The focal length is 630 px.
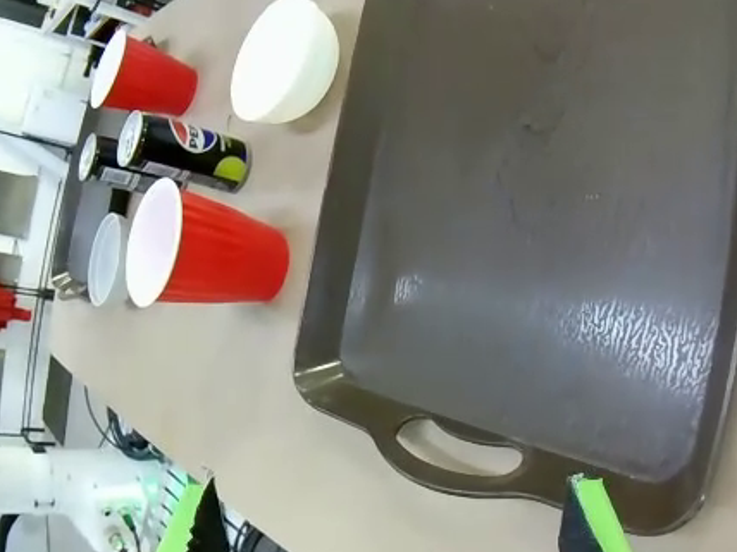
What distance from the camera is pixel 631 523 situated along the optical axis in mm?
235

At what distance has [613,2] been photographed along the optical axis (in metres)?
0.31

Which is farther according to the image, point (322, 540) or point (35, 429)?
point (35, 429)

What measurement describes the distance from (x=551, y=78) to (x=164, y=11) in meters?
0.76

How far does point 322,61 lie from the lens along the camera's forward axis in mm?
469

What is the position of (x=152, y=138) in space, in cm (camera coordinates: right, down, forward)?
(-18.6, -12.0, 51.1)

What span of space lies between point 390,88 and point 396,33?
0.148ft

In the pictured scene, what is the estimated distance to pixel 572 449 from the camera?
0.948 ft

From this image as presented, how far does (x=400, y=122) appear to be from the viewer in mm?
423

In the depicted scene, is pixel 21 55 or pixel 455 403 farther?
pixel 21 55

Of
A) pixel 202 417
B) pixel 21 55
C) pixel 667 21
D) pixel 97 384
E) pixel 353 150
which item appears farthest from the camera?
pixel 21 55

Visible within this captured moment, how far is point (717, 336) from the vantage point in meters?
0.24

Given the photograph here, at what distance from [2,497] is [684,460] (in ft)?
3.10

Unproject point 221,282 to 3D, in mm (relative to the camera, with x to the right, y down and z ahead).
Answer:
(-111, 5, 463)

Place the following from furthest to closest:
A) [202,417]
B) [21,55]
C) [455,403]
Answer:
1. [21,55]
2. [202,417]
3. [455,403]

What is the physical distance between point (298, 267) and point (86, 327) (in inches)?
22.11

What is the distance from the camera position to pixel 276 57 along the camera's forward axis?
48.9 cm

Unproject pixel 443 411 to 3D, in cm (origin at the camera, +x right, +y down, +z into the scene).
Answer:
(4.4, 7.9, 35.6)

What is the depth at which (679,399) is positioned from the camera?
253 millimetres

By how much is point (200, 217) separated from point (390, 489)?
0.23 m

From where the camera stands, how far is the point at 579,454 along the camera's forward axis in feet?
0.94

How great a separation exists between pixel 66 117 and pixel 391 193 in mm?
4601

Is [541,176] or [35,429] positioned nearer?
[541,176]
